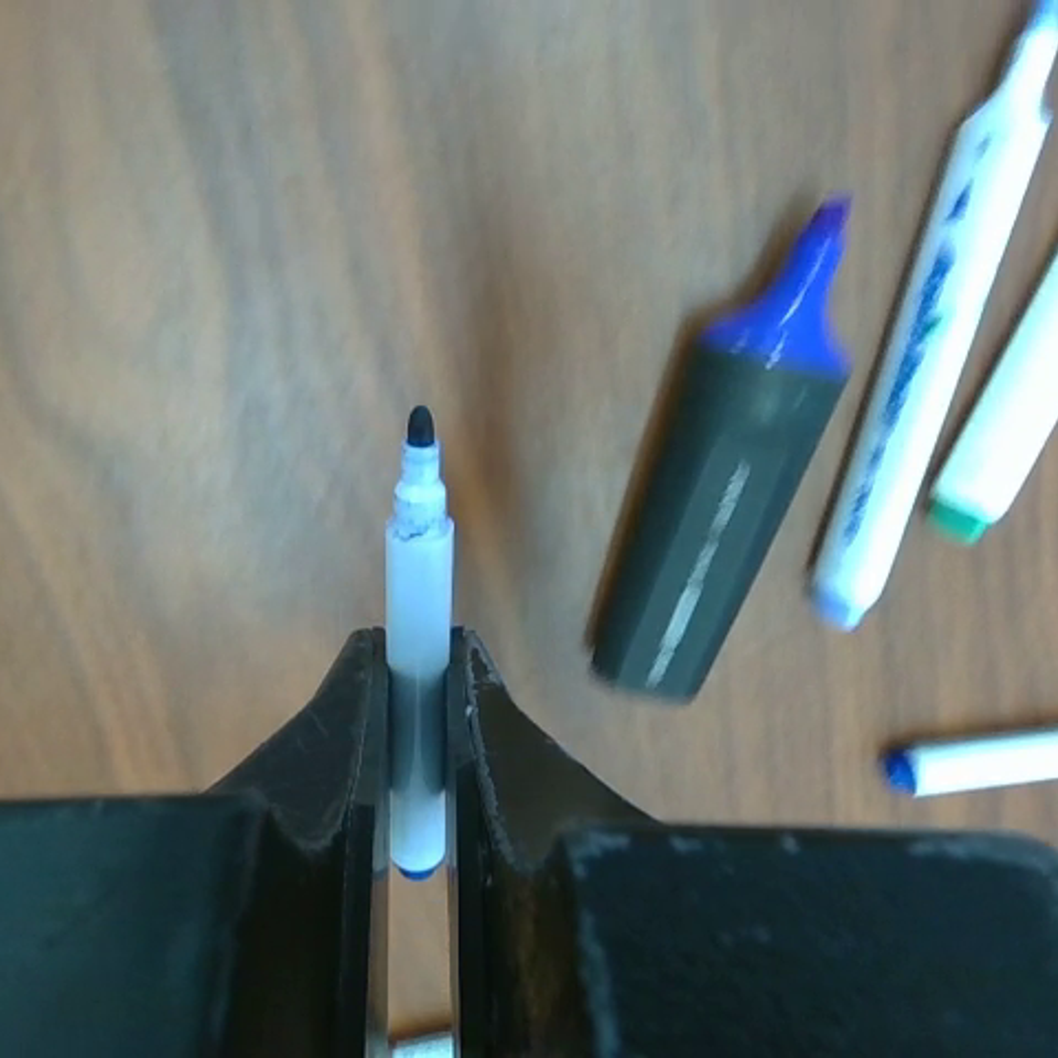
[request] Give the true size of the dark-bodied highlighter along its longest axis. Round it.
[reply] About 10 cm.
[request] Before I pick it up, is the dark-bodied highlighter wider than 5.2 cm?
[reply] No.
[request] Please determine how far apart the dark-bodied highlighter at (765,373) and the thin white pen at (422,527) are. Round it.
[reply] About 7 cm.
